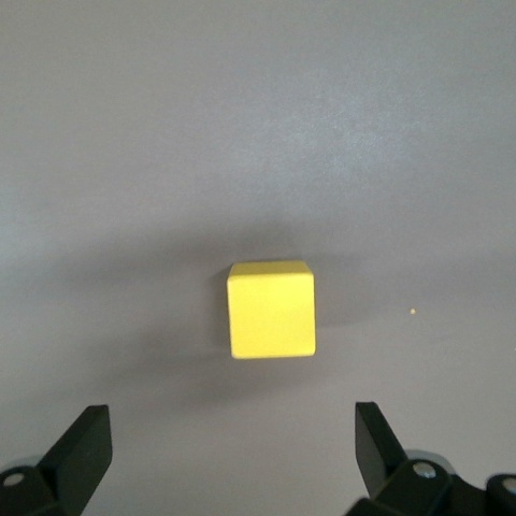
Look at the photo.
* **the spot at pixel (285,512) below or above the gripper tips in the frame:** below
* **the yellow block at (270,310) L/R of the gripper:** right
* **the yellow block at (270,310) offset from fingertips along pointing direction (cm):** 8.4
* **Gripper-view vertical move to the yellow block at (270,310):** up
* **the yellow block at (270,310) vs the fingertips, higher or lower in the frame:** higher
